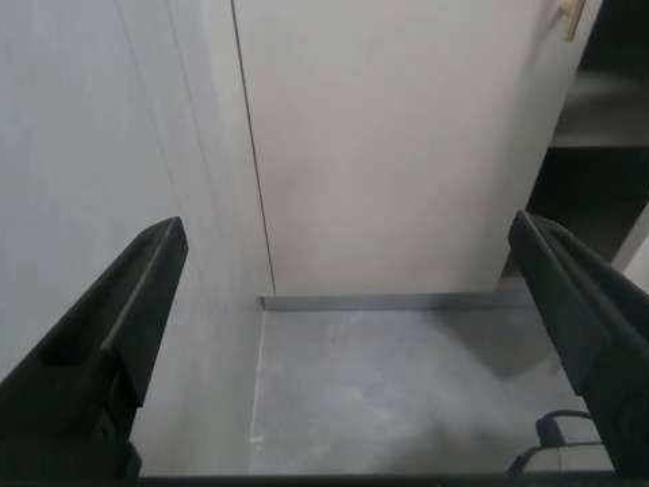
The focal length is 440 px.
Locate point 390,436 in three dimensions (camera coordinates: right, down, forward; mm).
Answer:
(107, 314, 715)

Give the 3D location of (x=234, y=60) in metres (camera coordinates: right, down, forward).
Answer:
(-0.103, -0.209, 0.501)

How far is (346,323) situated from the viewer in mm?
876

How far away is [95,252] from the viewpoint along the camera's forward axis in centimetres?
23.5

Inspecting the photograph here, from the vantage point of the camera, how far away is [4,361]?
16.9cm

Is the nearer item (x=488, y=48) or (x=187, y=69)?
(x=187, y=69)

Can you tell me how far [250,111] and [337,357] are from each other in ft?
1.570

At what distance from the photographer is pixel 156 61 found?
0.312 metres

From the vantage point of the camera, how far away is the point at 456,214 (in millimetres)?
672

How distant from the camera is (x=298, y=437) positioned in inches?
28.04

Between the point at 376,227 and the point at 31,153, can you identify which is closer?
the point at 31,153

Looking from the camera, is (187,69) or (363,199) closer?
(187,69)

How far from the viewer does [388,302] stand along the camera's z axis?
89.6 centimetres

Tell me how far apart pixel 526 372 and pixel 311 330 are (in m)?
0.401

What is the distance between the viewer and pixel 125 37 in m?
0.263

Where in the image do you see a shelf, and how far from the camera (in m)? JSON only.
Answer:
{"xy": [618, 122], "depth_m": 0.632}

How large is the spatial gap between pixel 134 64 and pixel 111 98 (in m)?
0.041

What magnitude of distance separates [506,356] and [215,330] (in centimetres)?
57.8
